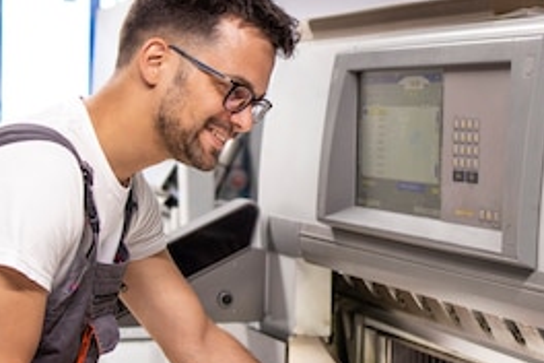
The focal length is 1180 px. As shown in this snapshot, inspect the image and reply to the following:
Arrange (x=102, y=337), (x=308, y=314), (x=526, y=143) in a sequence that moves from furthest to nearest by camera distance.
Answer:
(x=308, y=314), (x=102, y=337), (x=526, y=143)

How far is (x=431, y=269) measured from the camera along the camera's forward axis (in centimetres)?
173

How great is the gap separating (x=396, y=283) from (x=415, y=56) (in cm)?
36

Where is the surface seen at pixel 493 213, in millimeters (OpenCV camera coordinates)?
(307, 44, 1622)

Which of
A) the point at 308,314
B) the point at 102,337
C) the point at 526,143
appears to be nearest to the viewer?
the point at 526,143

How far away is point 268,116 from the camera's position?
91.7 inches

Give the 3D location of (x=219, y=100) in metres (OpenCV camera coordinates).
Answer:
(-0.08, -0.12, 1.70)

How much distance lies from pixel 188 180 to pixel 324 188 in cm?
255

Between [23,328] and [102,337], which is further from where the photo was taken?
[102,337]

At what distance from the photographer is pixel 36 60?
8.00m

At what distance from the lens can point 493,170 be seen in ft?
5.31

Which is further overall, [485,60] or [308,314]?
[308,314]

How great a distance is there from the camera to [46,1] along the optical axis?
26.3 feet

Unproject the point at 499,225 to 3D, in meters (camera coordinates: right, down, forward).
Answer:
(0.31, 0.06, 1.61)

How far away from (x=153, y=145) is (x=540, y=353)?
64 cm

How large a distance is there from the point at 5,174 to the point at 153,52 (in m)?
0.30

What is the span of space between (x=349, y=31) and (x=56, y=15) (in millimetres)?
6200

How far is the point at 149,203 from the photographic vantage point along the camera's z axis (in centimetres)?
197

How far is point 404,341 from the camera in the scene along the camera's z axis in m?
2.08

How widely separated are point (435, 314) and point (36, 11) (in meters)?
6.49

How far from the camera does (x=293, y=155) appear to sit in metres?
2.18

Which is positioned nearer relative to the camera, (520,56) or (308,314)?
(520,56)

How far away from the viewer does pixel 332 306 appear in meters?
2.22
